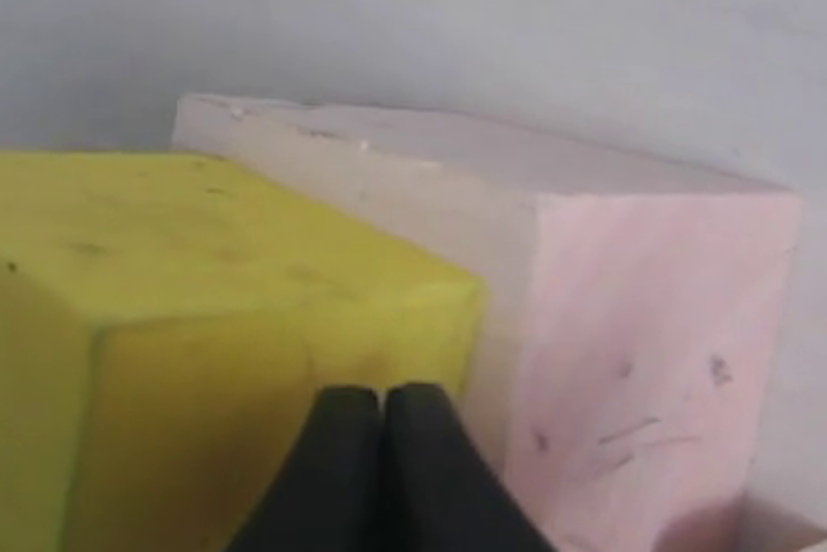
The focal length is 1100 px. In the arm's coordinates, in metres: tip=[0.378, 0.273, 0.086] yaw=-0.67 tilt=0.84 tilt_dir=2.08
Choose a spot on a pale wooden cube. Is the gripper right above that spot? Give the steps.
Pale wooden cube: pixel (633, 270)
Going straight down, the gripper lands at: (610, 395)
Error right in the image ≈ -0.002 m
Error up in the image ≈ 0.016 m
Image right, in the arm's axes = (cos(yaw), sin(yaw)) = (cos(-0.67), sin(-0.67)) = (0.784, -0.621)
Image up, in the arm's axes = (-sin(yaw), cos(yaw)) = (0.621, 0.784)
Move = error right × image right + error up × image up = -0.002 × (0.784, -0.621) + 0.016 × (0.621, 0.784) = (0.008, 0.014) m
Goal = tip + move = (0.378, 0.273) + (0.008, 0.014) = (0.386, 0.287) m
Length of the move = √(0.008² + 0.014²) = 0.016 m
Lined up (within 0.02 m)? 0.016 < 0.02, so yes
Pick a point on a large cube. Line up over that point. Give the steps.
Large cube: pixel (86, 348)
Going straight down, the gripper lands at: (610, 395)
Error right in the image ≈ -0.012 m
Error up in the image ≈ 0.016 m
Image right, in the arm's axes = (cos(yaw), sin(yaw)) = (cos(-0.67), sin(-0.67)) = (0.784, -0.621)
Image up, in the arm's axes = (-sin(yaw), cos(yaw)) = (0.621, 0.784)
Move = error right × image right + error up × image up = -0.012 × (0.784, -0.621) + 0.016 × (0.621, 0.784) = (0.001, 0.020) m
Goal = tip + move = (0.378, 0.273) + (0.001, 0.020) = (0.379, 0.293) m
Length of the move = √(0.001² + 0.020²) = 0.02002 m
Lined up before the move (within 0.02 m)? 0.02002 ≥ 0.02, so no
